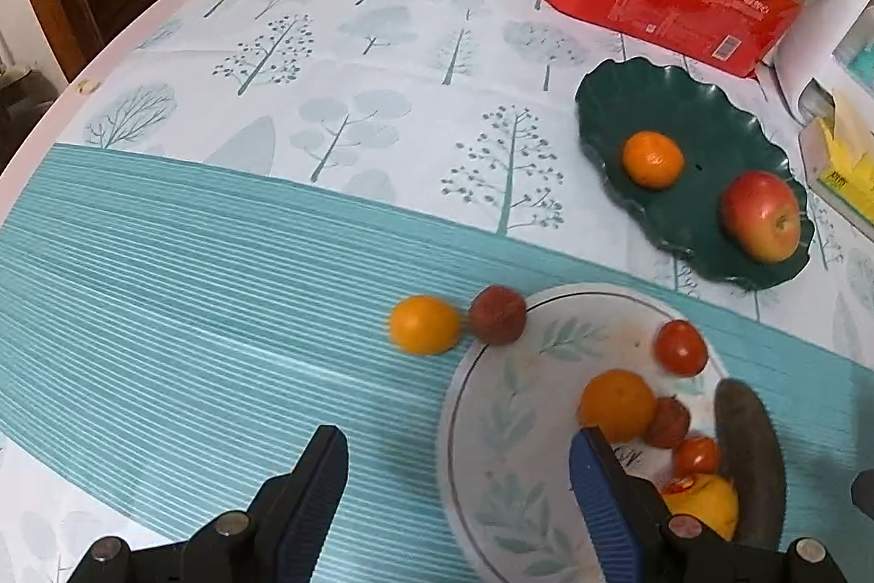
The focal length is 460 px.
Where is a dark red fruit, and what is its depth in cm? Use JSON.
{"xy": [498, 314], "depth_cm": 23.7}
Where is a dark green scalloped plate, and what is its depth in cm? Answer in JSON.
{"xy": [671, 105], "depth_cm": 36.3}
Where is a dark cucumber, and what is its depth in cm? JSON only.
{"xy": [752, 464], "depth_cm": 20.4}
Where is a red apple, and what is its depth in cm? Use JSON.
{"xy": [761, 216], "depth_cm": 25.8}
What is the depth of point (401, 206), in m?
0.283
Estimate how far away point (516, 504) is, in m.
0.225
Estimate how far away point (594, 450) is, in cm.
10.4
